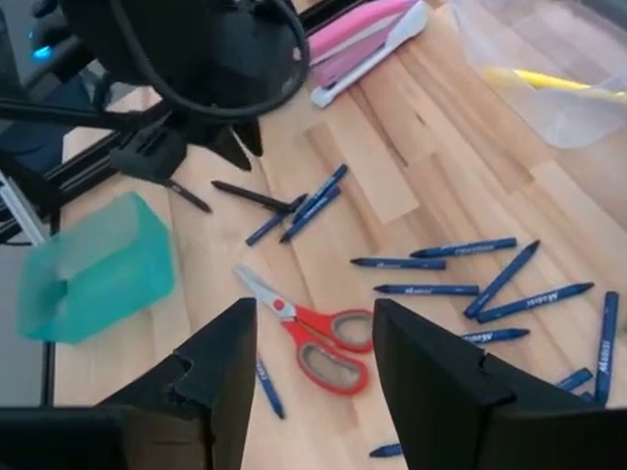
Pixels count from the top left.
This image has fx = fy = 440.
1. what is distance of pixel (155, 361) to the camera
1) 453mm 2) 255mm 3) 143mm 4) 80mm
1)
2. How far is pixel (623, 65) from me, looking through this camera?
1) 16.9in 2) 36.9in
1)
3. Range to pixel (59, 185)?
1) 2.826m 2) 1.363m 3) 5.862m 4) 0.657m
4)
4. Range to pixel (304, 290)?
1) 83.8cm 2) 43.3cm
2)
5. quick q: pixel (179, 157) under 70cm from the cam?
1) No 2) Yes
2)
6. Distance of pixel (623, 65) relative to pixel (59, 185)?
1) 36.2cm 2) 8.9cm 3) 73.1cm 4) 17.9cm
3)
